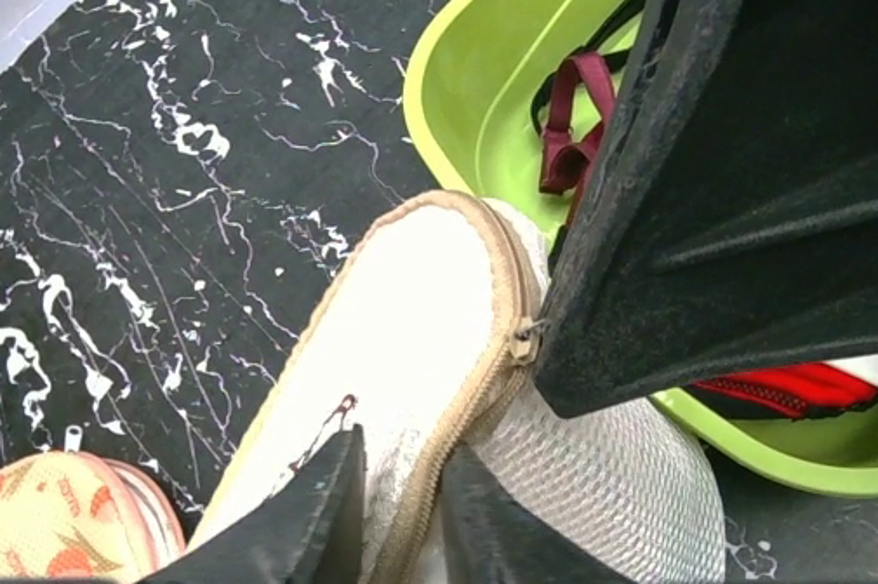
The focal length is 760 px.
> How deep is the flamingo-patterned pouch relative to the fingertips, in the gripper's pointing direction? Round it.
Something like 9 cm.
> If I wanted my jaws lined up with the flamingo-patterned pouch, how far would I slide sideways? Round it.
Probably 17 cm left.
